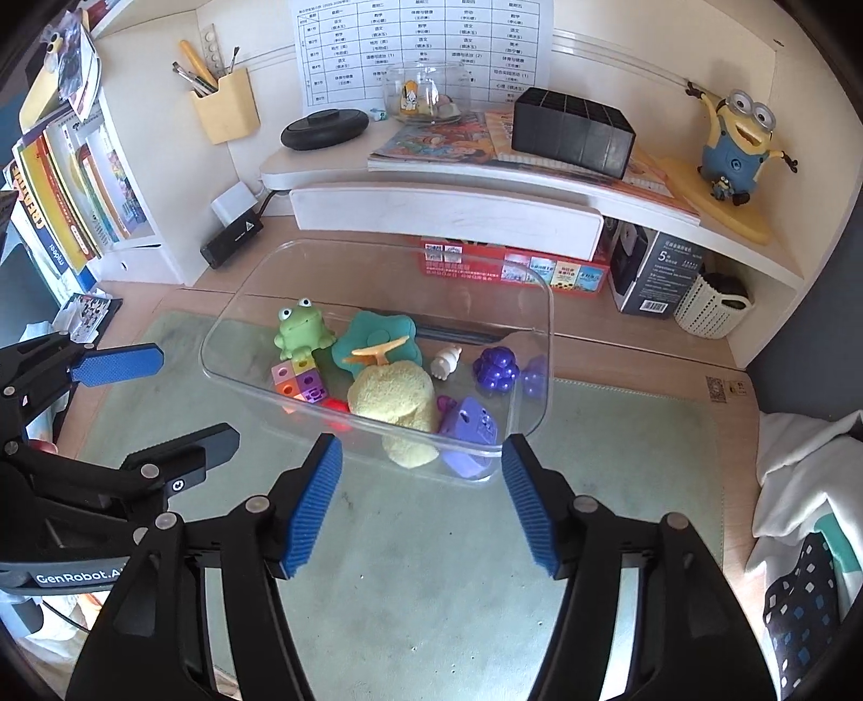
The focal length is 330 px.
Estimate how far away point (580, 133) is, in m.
0.173
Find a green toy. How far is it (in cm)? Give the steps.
Location: (301, 334)
Edges: (285, 307), (311, 353)
Span in pixels = sqrt((311 - 285)^2 + (353 - 307)^2) = 53 px
Actual span ≈ 4.5 cm
Distance from the camera = focal length * actual span / span in pixels = 330 * 4.5 / 53 = 28.0 cm
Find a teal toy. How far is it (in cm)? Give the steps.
Location: (370, 329)
Edges: (331, 349), (415, 334)
Span in pixels = sqrt((415 - 331)^2 + (349 - 334)^2) = 85 px
Actual span ≈ 7.5 cm
Distance from the camera = focal length * actual span / span in pixels = 330 * 7.5 / 85 = 29.1 cm
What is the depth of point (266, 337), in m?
0.328
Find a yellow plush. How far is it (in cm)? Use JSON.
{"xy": [397, 392], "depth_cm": 21.7}
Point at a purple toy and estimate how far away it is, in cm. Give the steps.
Location: (495, 371)
Edges: (489, 348), (502, 392)
Span in pixels = sqrt((502 - 489)^2 + (392 - 348)^2) = 46 px
Actual span ≈ 4.0 cm
Distance from the camera = focal length * actual span / span in pixels = 330 * 4.0 / 46 = 28.7 cm
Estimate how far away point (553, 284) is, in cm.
34.6
